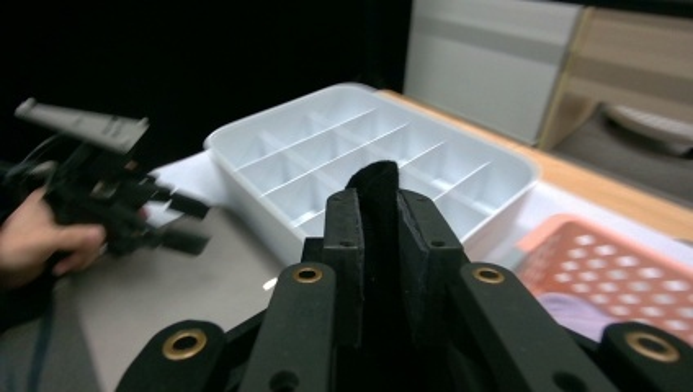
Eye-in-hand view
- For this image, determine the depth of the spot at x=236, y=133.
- 45 cm.
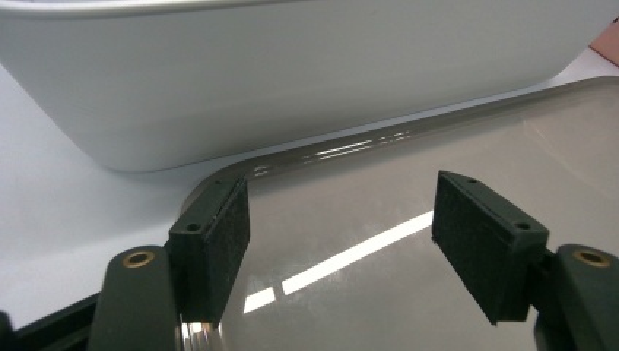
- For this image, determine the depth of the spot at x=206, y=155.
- 14 cm.
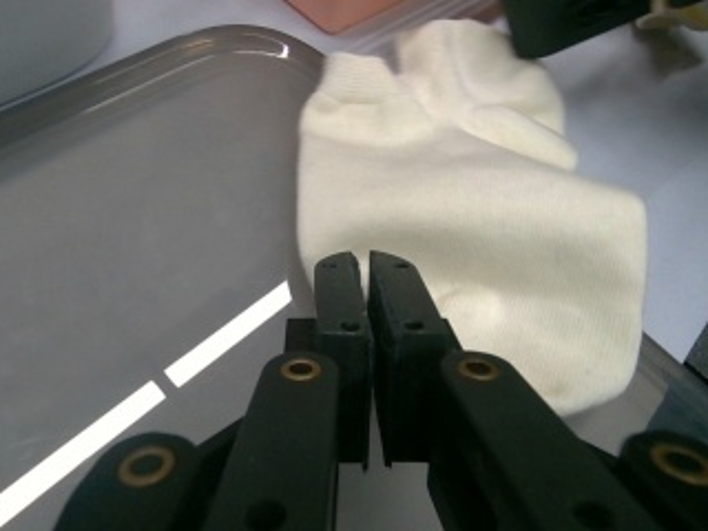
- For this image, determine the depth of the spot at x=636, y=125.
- 19 cm.
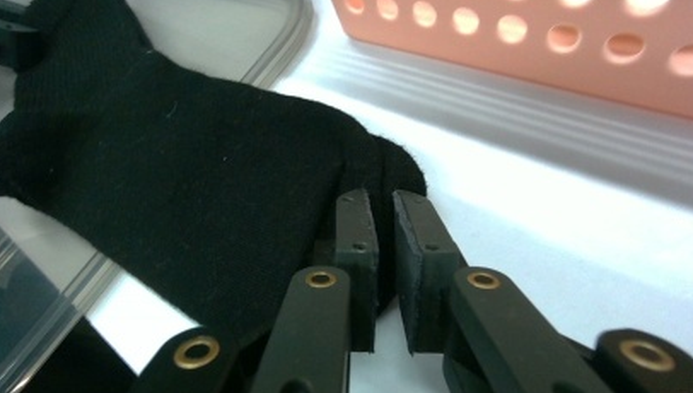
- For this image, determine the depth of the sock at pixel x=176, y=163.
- 14 cm.
